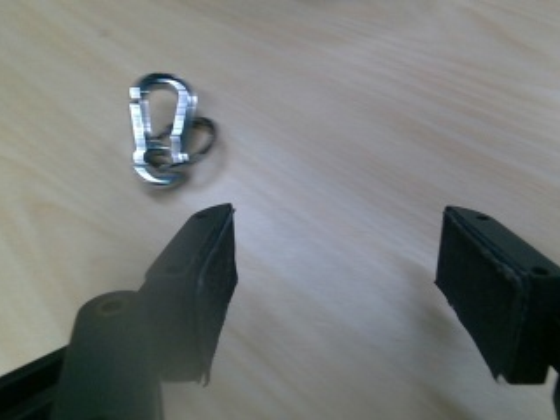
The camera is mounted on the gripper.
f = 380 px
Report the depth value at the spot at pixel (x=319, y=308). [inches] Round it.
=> about 5 in
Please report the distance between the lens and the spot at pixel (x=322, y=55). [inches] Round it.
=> about 7 in
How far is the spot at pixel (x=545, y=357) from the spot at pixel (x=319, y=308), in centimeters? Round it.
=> about 7 cm
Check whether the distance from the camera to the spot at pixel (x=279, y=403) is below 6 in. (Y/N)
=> Y
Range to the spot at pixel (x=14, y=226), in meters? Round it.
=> about 0.15 m
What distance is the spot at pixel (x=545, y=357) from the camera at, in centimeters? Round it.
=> about 7 cm
